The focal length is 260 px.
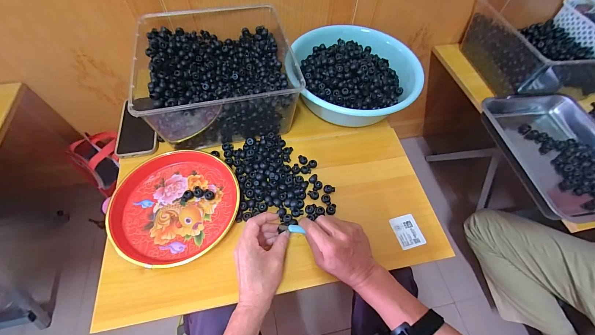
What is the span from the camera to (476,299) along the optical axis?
33.22 inches

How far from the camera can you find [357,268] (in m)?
0.398

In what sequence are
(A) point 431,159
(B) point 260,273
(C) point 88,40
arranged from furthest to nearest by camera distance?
(A) point 431,159 → (C) point 88,40 → (B) point 260,273

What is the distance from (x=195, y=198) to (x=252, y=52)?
35.2 centimetres

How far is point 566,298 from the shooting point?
0.604m

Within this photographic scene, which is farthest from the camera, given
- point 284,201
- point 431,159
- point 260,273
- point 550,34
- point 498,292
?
point 431,159

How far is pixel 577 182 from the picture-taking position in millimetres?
510

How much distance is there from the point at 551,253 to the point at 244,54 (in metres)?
0.865

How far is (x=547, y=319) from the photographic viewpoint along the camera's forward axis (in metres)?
0.651

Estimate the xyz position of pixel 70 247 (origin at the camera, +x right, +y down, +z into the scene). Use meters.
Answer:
(-0.765, 0.270, 0.877)

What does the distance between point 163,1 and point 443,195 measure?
1.088 meters

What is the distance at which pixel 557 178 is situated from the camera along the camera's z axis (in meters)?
0.530

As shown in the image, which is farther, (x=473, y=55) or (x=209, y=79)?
(x=473, y=55)

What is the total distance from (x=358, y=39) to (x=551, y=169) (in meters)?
0.499

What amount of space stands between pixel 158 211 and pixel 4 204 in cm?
62.5

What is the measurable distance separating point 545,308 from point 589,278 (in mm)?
150

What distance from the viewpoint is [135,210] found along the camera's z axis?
0.471 m

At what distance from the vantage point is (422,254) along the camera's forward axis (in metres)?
0.459

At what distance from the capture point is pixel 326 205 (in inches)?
19.35

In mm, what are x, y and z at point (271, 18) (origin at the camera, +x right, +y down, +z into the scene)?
(-58, -334, 584)

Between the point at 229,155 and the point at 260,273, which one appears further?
the point at 229,155

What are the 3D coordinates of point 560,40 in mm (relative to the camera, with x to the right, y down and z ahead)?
(642, -311, 634)

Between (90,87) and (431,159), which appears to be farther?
(431,159)
